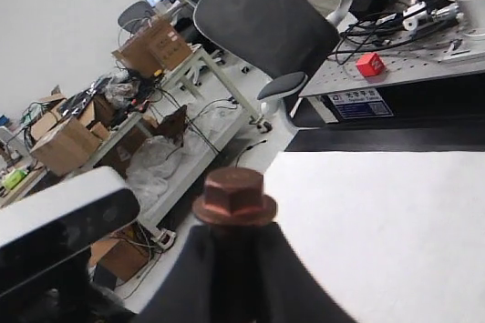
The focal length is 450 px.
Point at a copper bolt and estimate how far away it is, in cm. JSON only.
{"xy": [233, 200], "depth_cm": 9.8}
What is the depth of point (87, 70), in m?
3.638
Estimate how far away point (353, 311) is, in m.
0.541
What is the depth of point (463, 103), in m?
0.702
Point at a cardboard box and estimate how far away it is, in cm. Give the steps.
Position in the image: (69, 144)
Endpoints: (47, 168), (84, 126)
Apparent size = sqrt((84 - 47)**2 + (168 - 126)**2) = 56 px
True size ~ 27.2 cm
Distance = focal length * true size / apparent size = 450 * 27.2 / 56 = 218.6 cm
